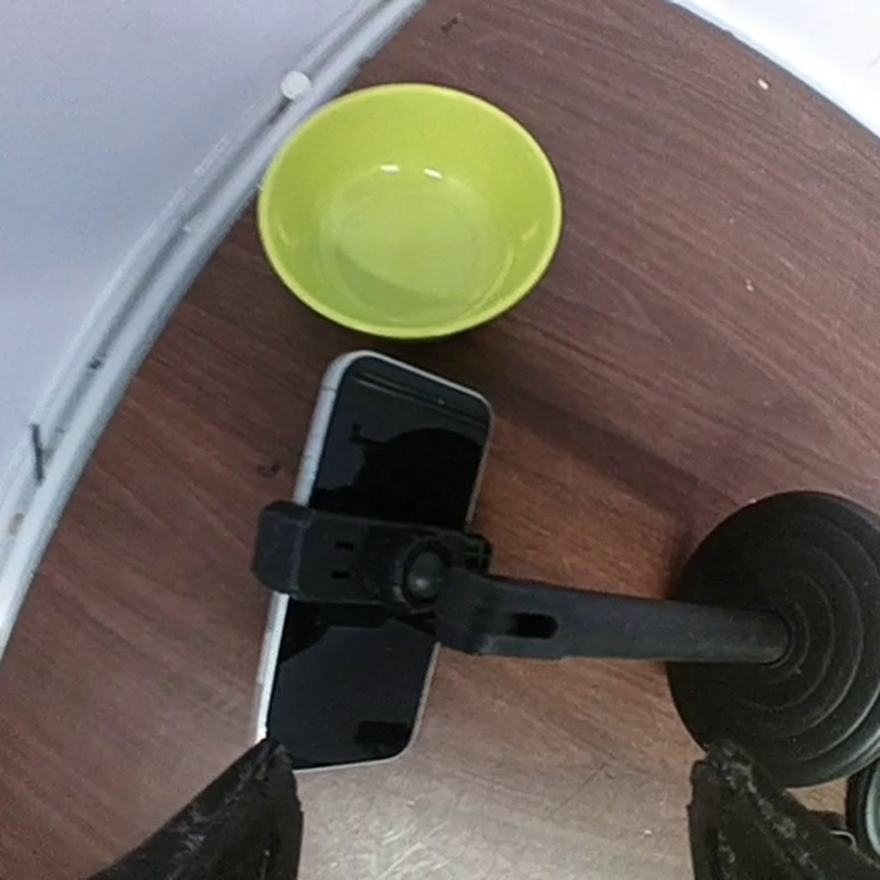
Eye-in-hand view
Centering the claw on the green bowl at <409, 209> means moving it 1.5 inches to the left and 3.2 inches up.
The fingertips would draw level with the dark phone at <402, 440> after a forward move of 4.9 inches.
Compared with the fingertips, the dark phone at <402, 440> sits off to the side by 1.2 inches to the left.
Viewed through the wrist-mounted camera, the dark phone at <402, 440> is displaced vertically from the gripper's boresight by 0.3 inches up.
